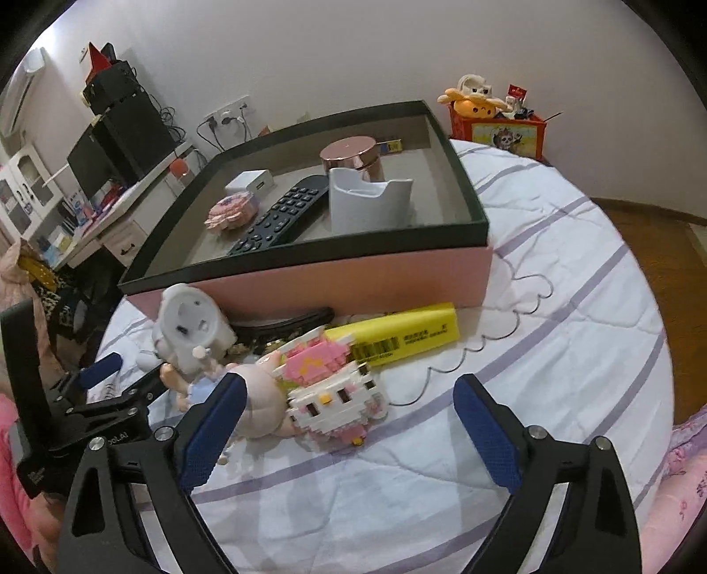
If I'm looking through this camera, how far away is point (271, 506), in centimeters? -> 10.9 cm.
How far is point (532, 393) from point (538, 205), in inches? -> 6.1 in.
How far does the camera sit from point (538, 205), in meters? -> 0.174 m.
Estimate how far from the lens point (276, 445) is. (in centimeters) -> 13.0 cm.
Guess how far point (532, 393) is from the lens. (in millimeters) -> 107 mm.
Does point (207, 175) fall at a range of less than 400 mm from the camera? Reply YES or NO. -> YES.
